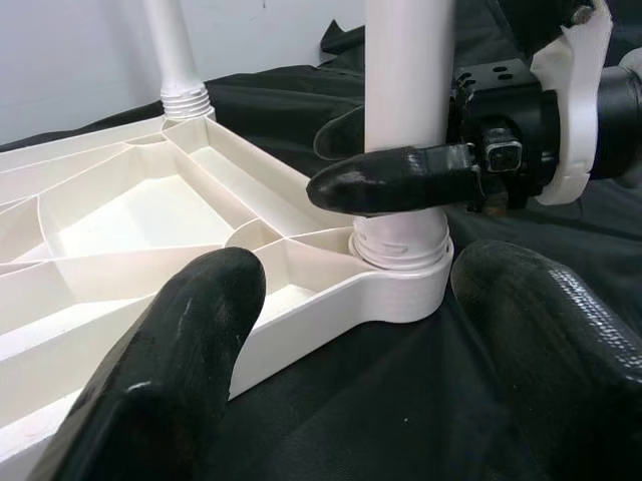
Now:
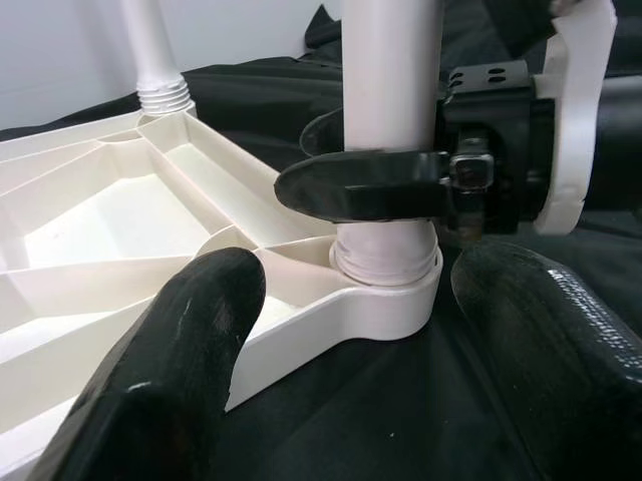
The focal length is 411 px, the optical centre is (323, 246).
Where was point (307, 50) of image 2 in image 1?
[325, 58]
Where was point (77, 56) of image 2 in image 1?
[103, 65]
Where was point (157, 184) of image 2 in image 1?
[181, 184]
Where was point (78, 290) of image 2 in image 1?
[114, 277]
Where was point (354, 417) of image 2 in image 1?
[370, 394]
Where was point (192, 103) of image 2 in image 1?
[211, 109]
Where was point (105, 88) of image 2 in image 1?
[129, 95]
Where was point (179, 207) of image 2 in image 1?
[202, 205]
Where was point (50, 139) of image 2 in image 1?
[82, 143]
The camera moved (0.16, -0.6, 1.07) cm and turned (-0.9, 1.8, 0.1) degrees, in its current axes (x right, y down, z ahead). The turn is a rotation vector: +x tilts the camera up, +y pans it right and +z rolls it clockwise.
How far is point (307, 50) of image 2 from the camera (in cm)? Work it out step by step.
Match in image 1: (325, 58)
Lens distortion: small
Without the rotation = (325, 58) rotated by (0.9, -1.8, -0.1) degrees = (312, 50)
Parallax in x = 312 - 307 = 5 px, too small to triangulate
Estimated depth ≈ 73.6 cm
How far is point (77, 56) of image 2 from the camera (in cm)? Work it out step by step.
Match in image 1: (103, 65)
Lens distortion: small
Without the rotation = (103, 65) rotated by (0.9, -1.8, -0.1) degrees = (84, 54)
Parallax in x = 84 - 77 = 7 px, too small to triangulate
Estimated depth ≈ 46.9 cm
